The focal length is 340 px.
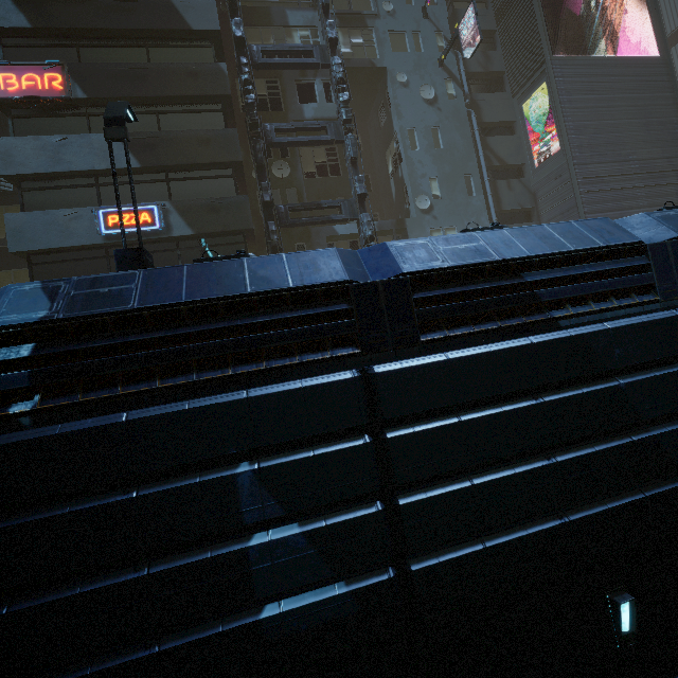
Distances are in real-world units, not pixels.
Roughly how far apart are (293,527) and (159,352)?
3.06 meters

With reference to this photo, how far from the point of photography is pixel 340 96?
17.6 metres

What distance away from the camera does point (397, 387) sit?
4.96 m

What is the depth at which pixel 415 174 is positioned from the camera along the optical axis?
19.4 meters

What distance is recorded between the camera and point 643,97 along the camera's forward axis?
21.0m

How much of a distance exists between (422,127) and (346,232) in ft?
26.2

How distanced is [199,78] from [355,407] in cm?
1673

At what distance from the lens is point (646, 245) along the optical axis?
6566 millimetres

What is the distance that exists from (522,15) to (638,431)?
27089mm

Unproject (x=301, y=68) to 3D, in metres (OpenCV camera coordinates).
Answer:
(-1.88, -13.52, 16.94)

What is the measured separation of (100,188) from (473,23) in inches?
1009

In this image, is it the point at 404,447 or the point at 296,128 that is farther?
the point at 296,128

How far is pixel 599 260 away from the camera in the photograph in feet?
21.2

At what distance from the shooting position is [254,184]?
57.8 ft

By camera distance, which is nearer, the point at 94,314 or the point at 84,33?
the point at 94,314

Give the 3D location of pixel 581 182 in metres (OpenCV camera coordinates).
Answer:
(13.99, -9.03, 19.59)

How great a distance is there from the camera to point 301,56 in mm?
18844

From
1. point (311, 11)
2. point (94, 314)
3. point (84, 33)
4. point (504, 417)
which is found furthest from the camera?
point (311, 11)

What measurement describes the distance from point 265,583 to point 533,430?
445cm

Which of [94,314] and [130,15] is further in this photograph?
[130,15]

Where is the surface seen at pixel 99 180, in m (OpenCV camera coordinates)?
(-9.75, -6.44, 13.78)

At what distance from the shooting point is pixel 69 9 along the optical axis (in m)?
13.8

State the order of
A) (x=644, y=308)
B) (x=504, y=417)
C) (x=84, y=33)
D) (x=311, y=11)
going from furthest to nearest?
(x=311, y=11), (x=84, y=33), (x=644, y=308), (x=504, y=417)
